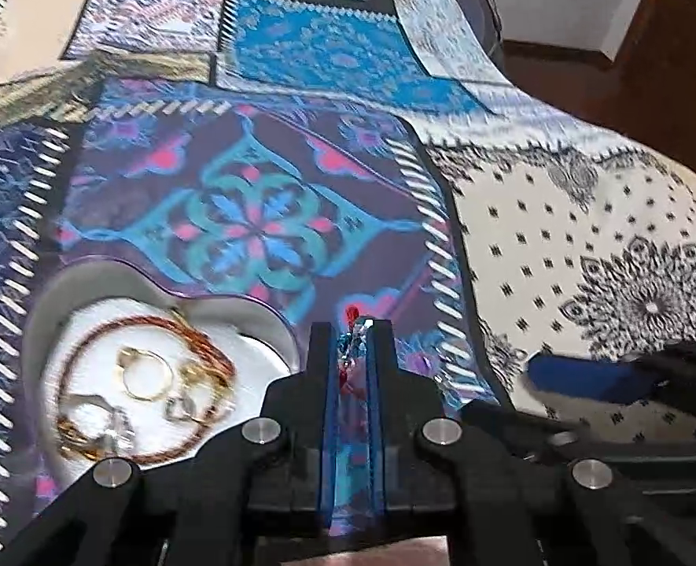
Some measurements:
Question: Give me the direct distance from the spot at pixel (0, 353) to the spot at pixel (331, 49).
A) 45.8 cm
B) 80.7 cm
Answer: A

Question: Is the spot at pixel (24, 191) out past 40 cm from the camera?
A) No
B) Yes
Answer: A

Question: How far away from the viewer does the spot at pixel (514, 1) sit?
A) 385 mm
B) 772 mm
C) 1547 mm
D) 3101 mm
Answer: C

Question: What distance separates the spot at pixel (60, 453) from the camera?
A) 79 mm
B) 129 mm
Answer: B

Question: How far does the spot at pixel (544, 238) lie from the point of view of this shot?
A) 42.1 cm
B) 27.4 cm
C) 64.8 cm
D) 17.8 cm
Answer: B

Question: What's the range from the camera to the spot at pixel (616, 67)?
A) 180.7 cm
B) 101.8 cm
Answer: A

